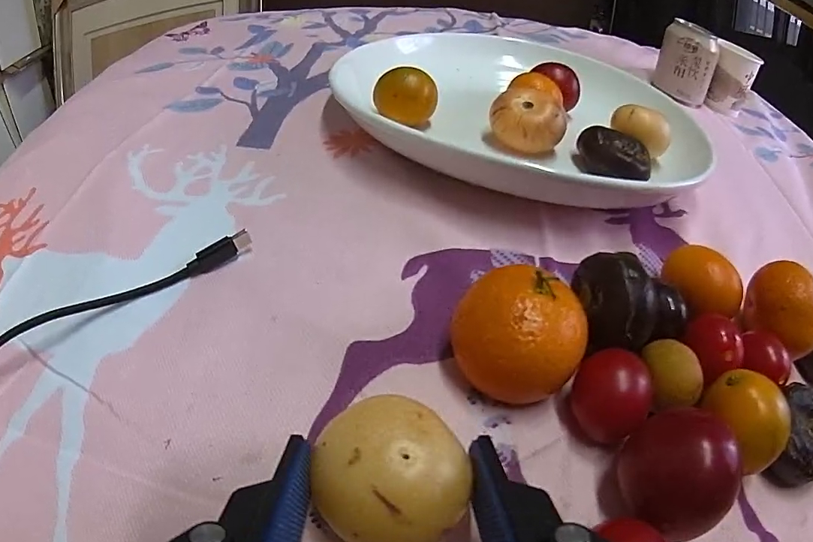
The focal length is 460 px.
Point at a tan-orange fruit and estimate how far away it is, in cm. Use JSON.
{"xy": [517, 331], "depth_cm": 13.2}
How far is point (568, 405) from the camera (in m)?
0.151
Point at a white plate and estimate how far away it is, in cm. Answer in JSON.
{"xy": [471, 70], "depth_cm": 32.6}
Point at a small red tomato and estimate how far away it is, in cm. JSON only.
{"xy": [613, 388], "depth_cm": 13.0}
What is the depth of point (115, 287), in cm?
17.5
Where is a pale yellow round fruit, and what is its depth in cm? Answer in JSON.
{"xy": [388, 466], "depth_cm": 10.4}
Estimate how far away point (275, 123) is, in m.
0.273
